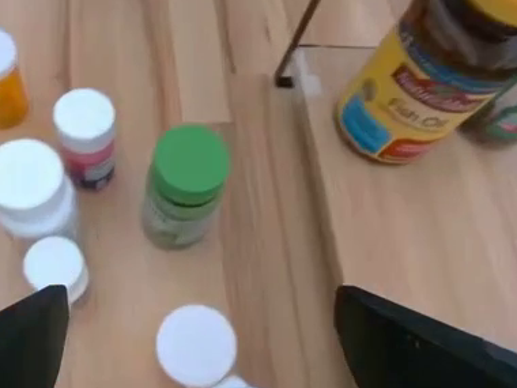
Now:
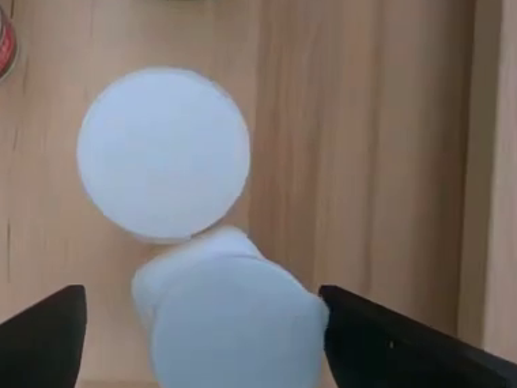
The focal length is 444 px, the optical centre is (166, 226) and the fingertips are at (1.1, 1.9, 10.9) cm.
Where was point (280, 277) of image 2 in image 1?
out of view
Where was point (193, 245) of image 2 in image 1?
[216, 387]
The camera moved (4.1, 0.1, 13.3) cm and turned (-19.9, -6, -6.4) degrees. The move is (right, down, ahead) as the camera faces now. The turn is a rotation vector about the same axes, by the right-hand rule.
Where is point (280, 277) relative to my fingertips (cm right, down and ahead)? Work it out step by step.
Match in image 1: out of view, so can't triangulate
Estimated depth ≈ 9.5 cm
Right of the camera = (x − centre x) × depth / focal length = (280 − 166) × 9.5 / 444 = 2.4 cm
Down from the camera = (y − centre y) × depth / focal length = (277 − 226) × 9.5 / 444 = 1.1 cm
From the fingertips = (right, down, depth) − fingertips = (2.4, 1.1, 9.5) − (1.1, 1.9, 10.9) = (1.3, -0.8, -1.4) cm
Is that point where the fingertips would close? maybe
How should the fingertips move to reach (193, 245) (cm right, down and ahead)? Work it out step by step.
Match in image 1: (216, 387)
Lens distortion: small
With the camera's turn undone = (216, 387) rotated by (19.9, 6, 6.4) degrees = (250, 234)
Parallax in x = 250 − 193 = 57 px
Pixels from centre = 250 − 166 = 84 px
Depth = (focal length × move right − pixels from centre × move ahead) / parallax = (444 × 4.1 − 84 × 13.3) / 57 = (1820.4 − 1117.2) / 57 = 703.2 / 57 = 12.3 cm
Right of the camera = (x − centre x) × depth / focal length = (193 − 166) × 12.3 / 444 = 0.7 cm
Down from the camera = (y − centre y) × depth / focal length = (245 − 226) × 12.3 / 444 = 0.5 cm
From the fingertips = (right, down, depth) − fingertips = (0.7, 0.5, 12.3) − (1.1, 1.9, 10.9) = (-0.4, -1.4, 1.4) cm
Is that point where the fingertips would close? no
